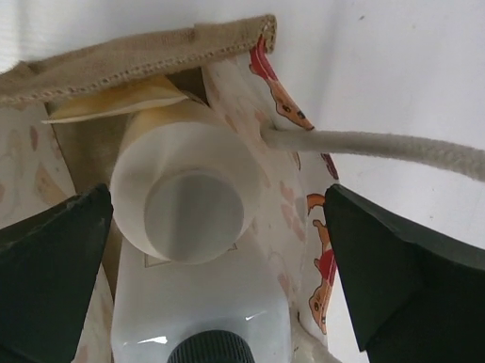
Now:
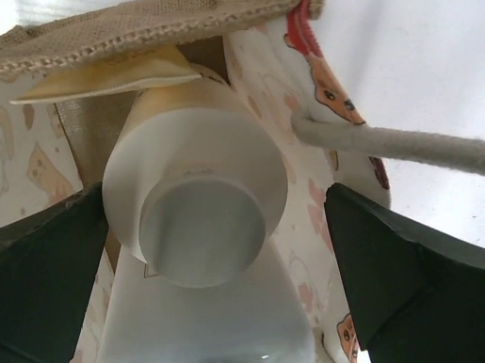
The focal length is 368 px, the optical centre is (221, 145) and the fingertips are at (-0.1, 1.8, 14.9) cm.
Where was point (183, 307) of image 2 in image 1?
[179, 285]
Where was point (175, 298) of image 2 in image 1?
[172, 278]
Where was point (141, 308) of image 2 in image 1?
[145, 289]
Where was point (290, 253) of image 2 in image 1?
[268, 249]
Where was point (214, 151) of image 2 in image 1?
[201, 155]
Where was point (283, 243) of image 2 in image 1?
[262, 240]
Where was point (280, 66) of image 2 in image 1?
[249, 88]
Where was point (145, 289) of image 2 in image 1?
[146, 275]
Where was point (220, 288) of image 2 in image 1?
[210, 265]
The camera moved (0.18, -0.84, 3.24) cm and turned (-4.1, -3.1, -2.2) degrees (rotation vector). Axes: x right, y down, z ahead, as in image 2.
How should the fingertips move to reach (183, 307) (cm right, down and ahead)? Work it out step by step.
Same point in image 1: (179, 285)
Lens distortion: small
With the camera's turn undone = (179, 285) rotated by (4.1, 3.1, 2.2) degrees = (195, 254)
Parallax in y = 254 - 307 = -53 px
Pixels from centre = 254 - 145 = 109 px
Depth = (focal length × move down - pixels from centre × move ahead) / parallax = (368 × (-0.84) - 109 × 3.24) / (-53) = (-309.12 - 353.16) / (-53) = -662.28 / (-53) = 12.5 cm
Right of the camera = (x - centre x) × depth / focal length = (183 - 221) × 12.5 / 368 = -1.3 cm
Down from the camera = (y - centre y) × depth / focal length = (307 - 145) × 12.5 / 368 = 5.5 cm
Offset = (right, down, depth) - fingertips = (-1.3, 5.5, 12.5) - (-0.1, 1.8, 14.9) = (-1.2, 3.7, -2.4) cm
Between the fingers? maybe
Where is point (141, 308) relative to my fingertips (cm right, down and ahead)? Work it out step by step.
Same point in image 1: (145, 289)
Lens distortion: small
With the camera's turn undone = (145, 289) rotated by (4.1, 3.1, 2.2) degrees = (162, 256)
Parallax in y = 256 - 308 = -52 px
Pixels from centre = 256 - 145 = 111 px
Depth = (focal length × move down - pixels from centre × move ahead) / parallax = (368 × (-0.84) - 111 × 3.24) / (-52) = (-309.12 - 359.64) / (-52) = -668.76 / (-52) = 12.9 cm
Right of the camera = (x - centre x) × depth / focal length = (141 - 221) × 12.9 / 368 = -2.8 cm
Down from the camera = (y - centre y) × depth / focal length = (308 - 145) × 12.9 / 368 = 5.7 cm
Offset = (right, down, depth) - fingertips = (-2.8, 5.7, 12.9) - (-0.1, 1.8, 14.9) = (-2.7, 3.9, -2.0) cm
Between the fingers? maybe
